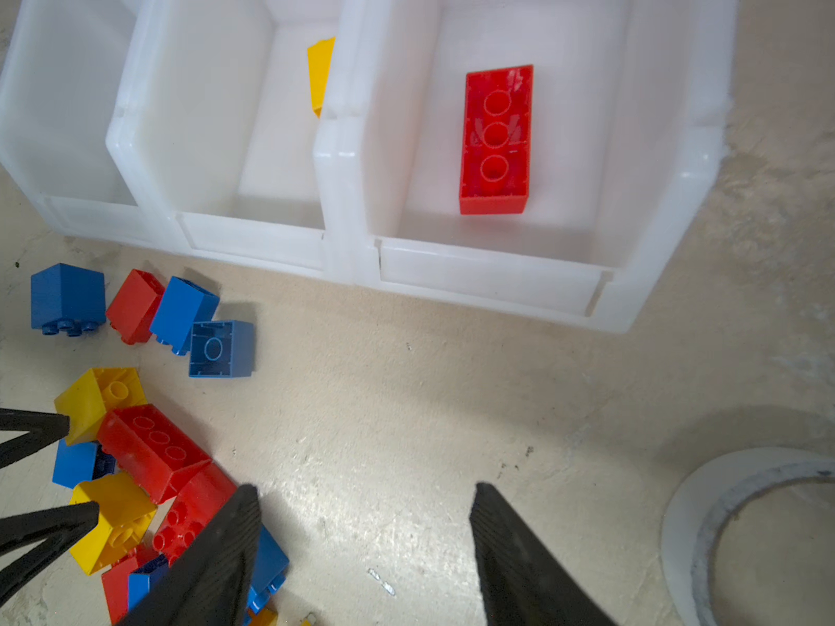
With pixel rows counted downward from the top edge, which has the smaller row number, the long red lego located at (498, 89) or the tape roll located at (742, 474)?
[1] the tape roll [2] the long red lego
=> 2
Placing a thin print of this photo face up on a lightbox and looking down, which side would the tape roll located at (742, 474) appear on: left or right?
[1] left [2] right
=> 2
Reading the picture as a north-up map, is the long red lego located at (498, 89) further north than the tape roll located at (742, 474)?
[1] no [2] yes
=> 2
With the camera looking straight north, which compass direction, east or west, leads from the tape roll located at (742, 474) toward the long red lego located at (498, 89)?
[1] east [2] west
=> 2
